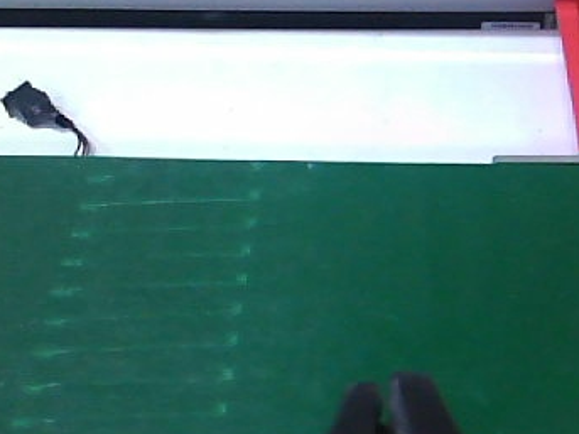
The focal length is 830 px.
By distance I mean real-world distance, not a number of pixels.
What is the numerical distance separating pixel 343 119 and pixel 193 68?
0.352 feet

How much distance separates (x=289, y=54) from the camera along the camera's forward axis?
54.3cm

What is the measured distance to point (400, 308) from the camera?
1.115 feet

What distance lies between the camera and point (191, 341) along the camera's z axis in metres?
0.340

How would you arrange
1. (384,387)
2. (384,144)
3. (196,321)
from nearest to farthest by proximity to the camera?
(384,387) < (196,321) < (384,144)

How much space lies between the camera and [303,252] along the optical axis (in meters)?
0.361

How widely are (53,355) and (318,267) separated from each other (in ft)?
0.363

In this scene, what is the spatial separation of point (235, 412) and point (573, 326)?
0.138 m

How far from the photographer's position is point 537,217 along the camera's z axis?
360 millimetres

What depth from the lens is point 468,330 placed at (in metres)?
0.331

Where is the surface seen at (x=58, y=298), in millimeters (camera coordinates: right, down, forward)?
(-95, 34, 360)

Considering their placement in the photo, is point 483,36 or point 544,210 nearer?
point 544,210

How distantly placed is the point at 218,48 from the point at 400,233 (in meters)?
0.243

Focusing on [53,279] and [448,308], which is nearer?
[448,308]

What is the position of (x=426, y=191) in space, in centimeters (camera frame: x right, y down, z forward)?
(6.2, -1.2, 37.4)

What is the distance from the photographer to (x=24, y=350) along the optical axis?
0.346 metres

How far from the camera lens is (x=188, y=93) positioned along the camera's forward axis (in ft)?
1.735

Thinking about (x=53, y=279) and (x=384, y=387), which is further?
(x=53, y=279)

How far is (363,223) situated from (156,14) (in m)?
0.277

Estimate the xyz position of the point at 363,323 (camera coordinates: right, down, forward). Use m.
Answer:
(0.030, 0.043, 0.337)

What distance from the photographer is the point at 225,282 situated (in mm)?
355

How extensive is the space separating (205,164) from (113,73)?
181 mm

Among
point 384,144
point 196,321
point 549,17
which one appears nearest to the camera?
point 196,321
